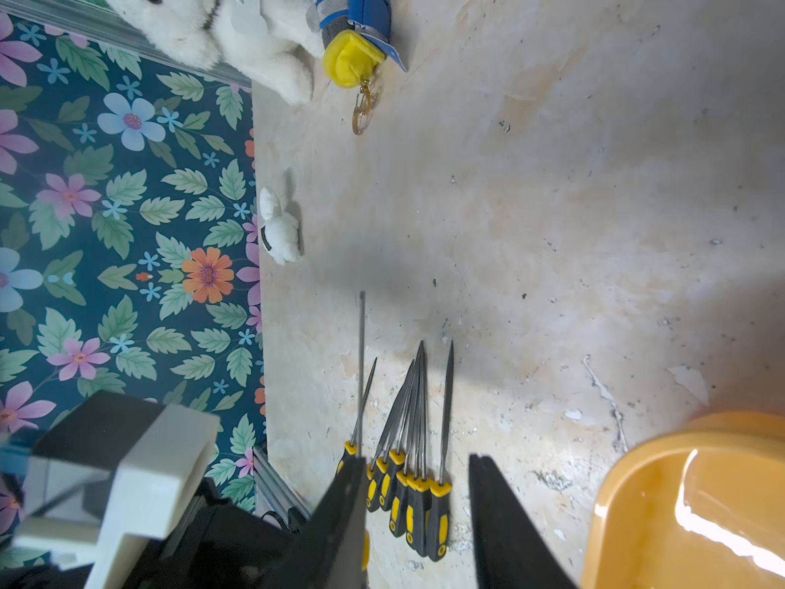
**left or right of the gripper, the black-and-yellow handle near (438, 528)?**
Right.

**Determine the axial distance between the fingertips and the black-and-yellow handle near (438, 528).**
It's 99mm.

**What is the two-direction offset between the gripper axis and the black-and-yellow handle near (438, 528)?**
Move the gripper 23mm right and 201mm down.

